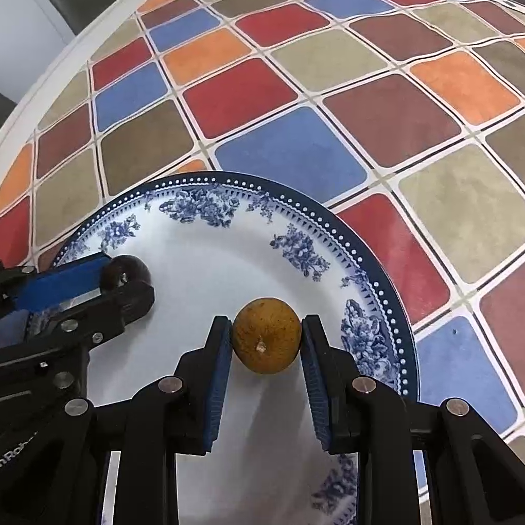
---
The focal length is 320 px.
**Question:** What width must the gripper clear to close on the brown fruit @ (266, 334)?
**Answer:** 0.025 metres

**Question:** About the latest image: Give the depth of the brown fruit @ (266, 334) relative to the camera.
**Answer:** 0.104 metres

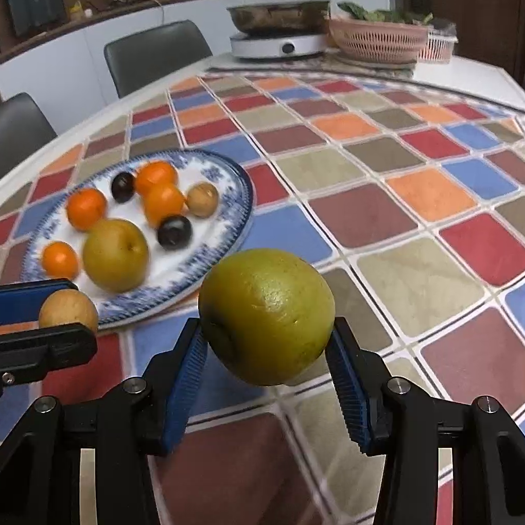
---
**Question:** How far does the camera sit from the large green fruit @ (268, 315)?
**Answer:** 0.089 metres

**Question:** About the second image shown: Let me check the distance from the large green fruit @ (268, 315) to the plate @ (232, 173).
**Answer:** 0.208 metres

